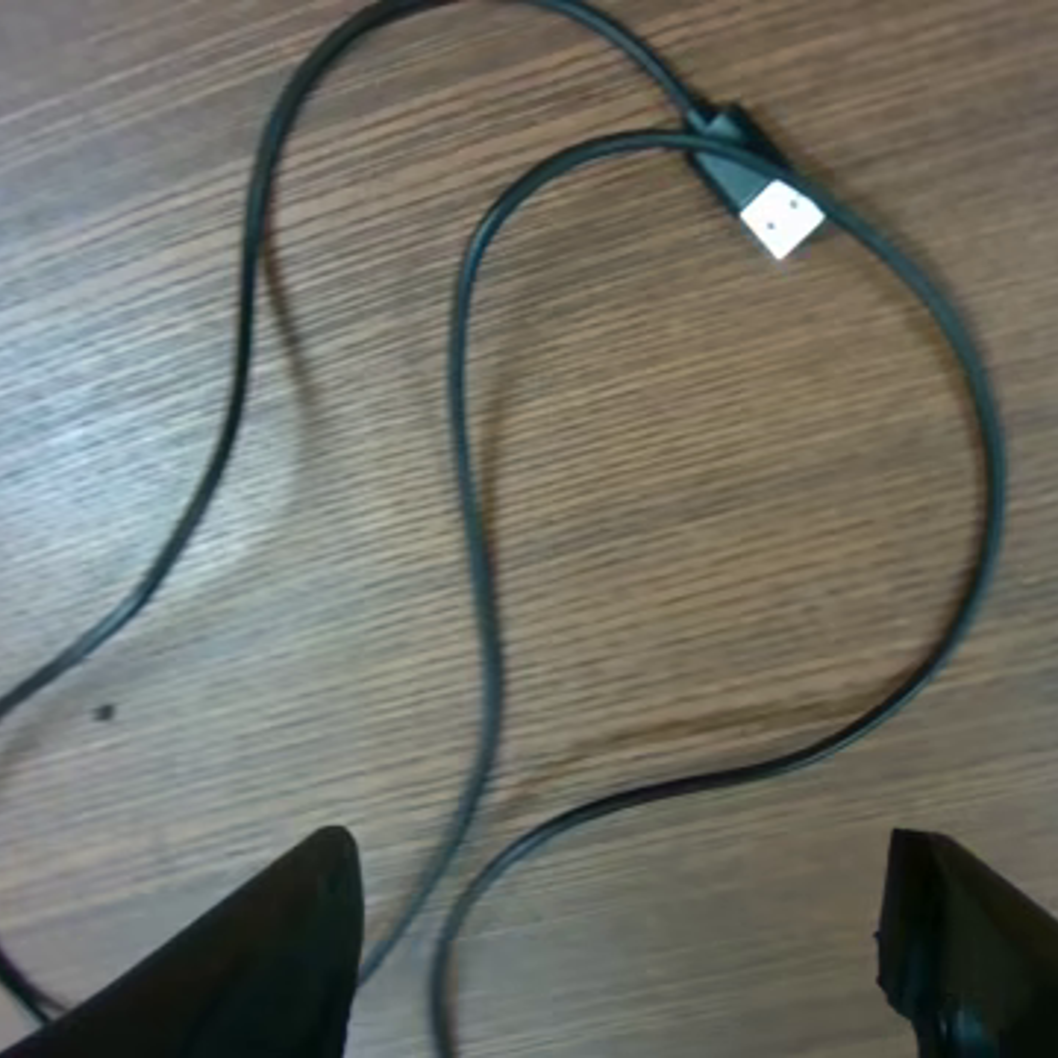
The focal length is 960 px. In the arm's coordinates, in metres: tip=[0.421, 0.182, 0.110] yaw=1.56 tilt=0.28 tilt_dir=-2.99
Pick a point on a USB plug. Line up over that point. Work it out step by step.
USB plug: pixel (780, 216)
Going straight down, the gripper lands at: (663, 603)
Gap right in the image ≈ 0.022 m
Gap up in the image ≈ 0.082 m
Image right, in the arm's axes = (cos(yaw), sin(yaw)) = (cos(1.56), sin(1.56)) = (0.011, 1.000)
Image up, in the arm's axes = (-sin(yaw), cos(yaw)) = (-1.000, 0.011)
Move = gap right × image right + gap up × image up = 0.022 × (0.011, 1.000) + 0.082 × (-1.000, 0.011) = (-0.082, 0.023) m
New position = tip + move = (0.421, 0.182) + (-0.082, 0.023) = (0.339, 0.205) m
Distance to move = √((-0.082)² + 0.023²) = 0.085 m
Lined up already (within 0.02 m)? 0.085 ≥ 0.02, so no
